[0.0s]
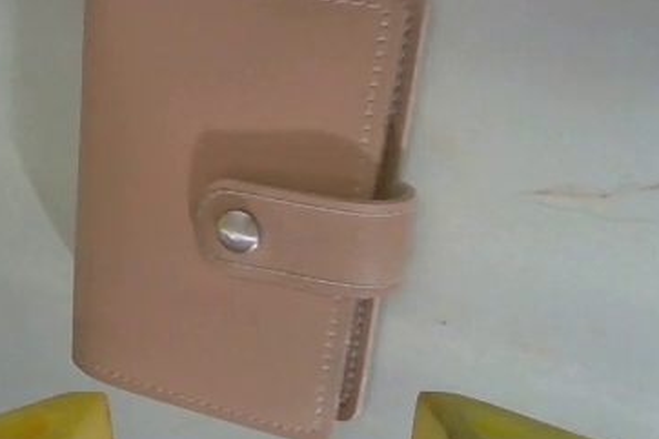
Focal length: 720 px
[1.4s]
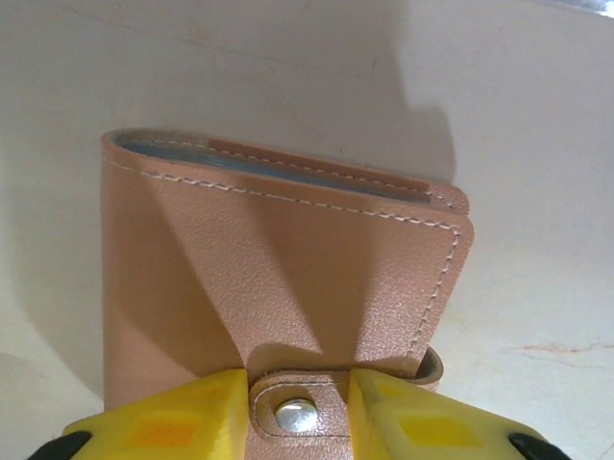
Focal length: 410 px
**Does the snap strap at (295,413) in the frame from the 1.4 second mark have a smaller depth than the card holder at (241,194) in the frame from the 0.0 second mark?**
yes

